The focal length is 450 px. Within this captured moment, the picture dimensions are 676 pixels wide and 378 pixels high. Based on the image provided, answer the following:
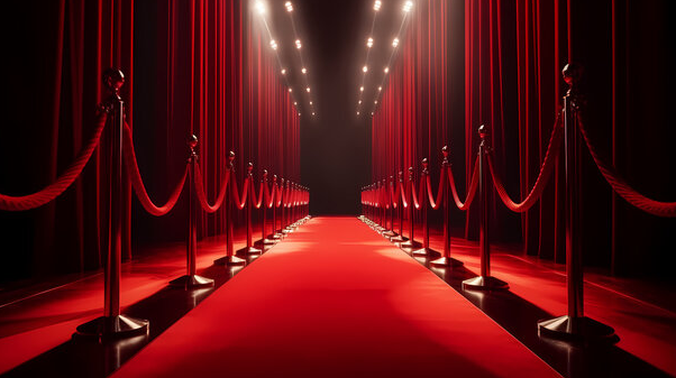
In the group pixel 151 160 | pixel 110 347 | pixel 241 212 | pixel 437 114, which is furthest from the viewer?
pixel 241 212

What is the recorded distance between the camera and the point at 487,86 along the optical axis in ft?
22.5

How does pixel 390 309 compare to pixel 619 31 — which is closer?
pixel 390 309

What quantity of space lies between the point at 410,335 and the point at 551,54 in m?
3.74

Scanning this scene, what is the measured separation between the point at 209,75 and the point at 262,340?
639 cm

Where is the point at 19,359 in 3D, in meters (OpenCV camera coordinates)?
(-1.30, 0.70, 1.80)

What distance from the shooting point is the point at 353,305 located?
276 cm

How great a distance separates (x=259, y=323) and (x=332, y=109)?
19.3 m

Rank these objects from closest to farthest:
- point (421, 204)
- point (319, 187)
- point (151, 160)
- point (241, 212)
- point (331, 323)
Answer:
1. point (331, 323)
2. point (421, 204)
3. point (151, 160)
4. point (241, 212)
5. point (319, 187)

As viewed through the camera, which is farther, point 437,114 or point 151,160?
point 437,114

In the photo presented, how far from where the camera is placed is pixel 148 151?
7.35m

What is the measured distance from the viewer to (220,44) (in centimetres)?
820

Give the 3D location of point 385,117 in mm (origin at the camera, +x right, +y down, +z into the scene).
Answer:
(1784, -2690, 16730)

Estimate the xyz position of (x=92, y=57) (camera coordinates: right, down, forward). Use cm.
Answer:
(-220, -118, 396)

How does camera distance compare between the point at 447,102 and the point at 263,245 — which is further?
the point at 447,102

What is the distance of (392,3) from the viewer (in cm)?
1104

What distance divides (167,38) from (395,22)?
727 centimetres

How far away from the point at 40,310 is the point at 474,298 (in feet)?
8.72

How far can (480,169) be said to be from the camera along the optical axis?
350 cm

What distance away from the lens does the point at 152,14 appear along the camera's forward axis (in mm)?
7481

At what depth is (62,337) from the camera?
6.90 ft

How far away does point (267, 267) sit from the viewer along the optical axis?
434 centimetres

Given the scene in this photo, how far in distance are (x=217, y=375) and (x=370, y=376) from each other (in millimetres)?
569
